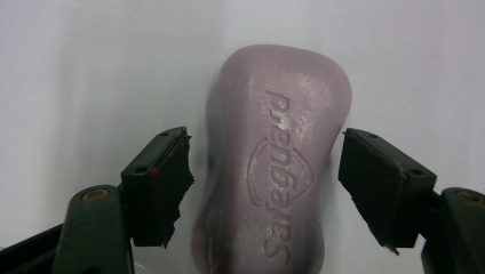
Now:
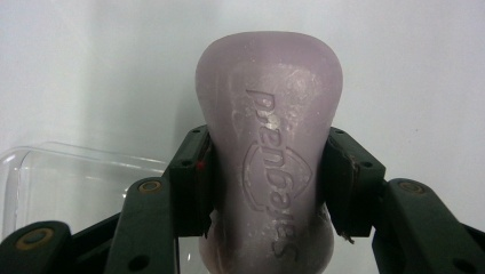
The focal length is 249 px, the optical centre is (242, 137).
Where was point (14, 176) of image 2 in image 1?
out of view
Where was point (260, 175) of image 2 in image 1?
moved
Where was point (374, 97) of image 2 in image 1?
hidden
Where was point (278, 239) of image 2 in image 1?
moved
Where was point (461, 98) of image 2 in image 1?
[465, 146]
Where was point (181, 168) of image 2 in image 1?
on the gripper
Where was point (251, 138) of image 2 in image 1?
moved
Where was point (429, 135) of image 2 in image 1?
hidden
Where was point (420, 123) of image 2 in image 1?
hidden
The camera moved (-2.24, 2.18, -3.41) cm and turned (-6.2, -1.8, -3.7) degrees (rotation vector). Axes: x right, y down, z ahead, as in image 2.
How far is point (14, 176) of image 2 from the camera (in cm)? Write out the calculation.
Match in image 1: out of view, so can't triangulate
Depth by eye ≈ 15.8 cm
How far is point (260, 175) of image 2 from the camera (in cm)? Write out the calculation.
Match in image 1: it moved, so can't triangulate
Depth by eye ≈ 6.9 cm
